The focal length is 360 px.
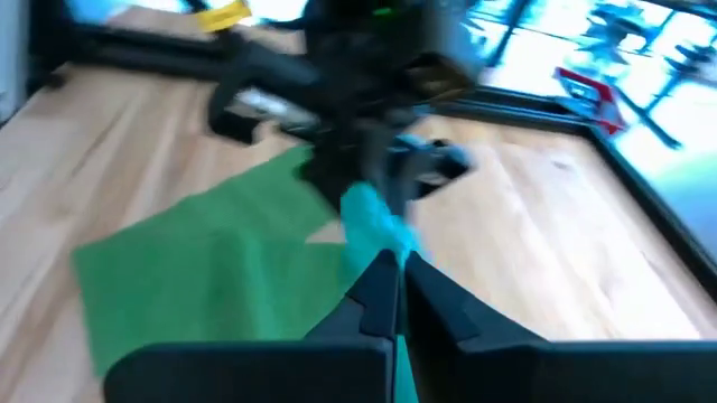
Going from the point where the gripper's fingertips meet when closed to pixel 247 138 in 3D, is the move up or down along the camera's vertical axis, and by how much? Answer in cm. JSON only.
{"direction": "up", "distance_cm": 5.3}

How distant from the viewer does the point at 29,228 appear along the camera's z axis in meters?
0.276

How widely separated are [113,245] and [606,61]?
150.32 inches

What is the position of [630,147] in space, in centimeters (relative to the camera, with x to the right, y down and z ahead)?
(175.9, -36.5, 239.8)

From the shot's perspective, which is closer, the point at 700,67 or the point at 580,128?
the point at 580,128

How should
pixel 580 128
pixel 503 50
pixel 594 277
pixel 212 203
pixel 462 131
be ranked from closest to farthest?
pixel 212 203, pixel 594 277, pixel 462 131, pixel 580 128, pixel 503 50

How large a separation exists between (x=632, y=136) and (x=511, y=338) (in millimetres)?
3098

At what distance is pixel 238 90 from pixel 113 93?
32.7 centimetres

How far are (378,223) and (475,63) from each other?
0.350ft

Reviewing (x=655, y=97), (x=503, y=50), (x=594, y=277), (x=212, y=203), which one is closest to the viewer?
(x=212, y=203)

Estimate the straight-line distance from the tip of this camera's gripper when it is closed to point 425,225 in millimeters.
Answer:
266

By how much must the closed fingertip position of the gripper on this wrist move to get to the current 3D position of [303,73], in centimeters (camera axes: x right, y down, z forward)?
(-4.1, -8.1, 6.6)

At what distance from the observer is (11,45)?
343mm

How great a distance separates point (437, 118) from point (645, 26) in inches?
140.80

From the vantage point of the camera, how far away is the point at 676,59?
3000 millimetres

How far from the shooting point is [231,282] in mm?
282

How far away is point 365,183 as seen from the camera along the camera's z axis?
0.192 metres

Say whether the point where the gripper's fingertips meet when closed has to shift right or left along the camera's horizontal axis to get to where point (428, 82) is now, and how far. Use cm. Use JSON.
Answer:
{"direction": "right", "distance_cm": 2.5}

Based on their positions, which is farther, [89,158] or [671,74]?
[671,74]

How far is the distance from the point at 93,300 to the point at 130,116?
21.3 centimetres

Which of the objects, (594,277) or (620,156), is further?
(620,156)

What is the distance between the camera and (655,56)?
3097 mm

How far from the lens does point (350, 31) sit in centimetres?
22.2

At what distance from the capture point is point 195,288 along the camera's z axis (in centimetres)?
27.3

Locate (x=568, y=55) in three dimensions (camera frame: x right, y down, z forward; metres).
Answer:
(1.703, -1.233, 3.030)

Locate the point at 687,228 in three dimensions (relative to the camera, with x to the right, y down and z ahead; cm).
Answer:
(39.9, 3.3, 44.7)

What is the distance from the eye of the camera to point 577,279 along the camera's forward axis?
0.369 meters
